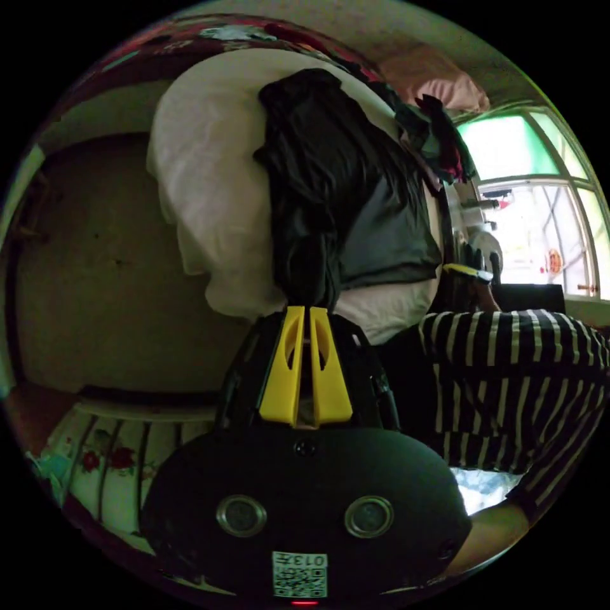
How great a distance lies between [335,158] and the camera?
0.802ft

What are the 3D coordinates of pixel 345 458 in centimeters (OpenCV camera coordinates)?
(1.1, 4.4, 4.2)

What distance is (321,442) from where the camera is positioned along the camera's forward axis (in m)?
0.046

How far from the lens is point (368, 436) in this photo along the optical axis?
4.7cm

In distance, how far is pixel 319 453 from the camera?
4.4cm

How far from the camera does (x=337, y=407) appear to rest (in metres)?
0.062

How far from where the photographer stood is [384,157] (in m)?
0.312

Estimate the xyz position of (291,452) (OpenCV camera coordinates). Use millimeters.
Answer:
(-5, 43, 44)

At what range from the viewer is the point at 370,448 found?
1.71 inches

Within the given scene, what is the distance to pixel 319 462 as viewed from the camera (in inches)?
1.62

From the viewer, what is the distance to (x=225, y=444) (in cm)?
4.4

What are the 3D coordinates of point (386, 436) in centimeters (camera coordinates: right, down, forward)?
(2.6, 4.1, 4.7)
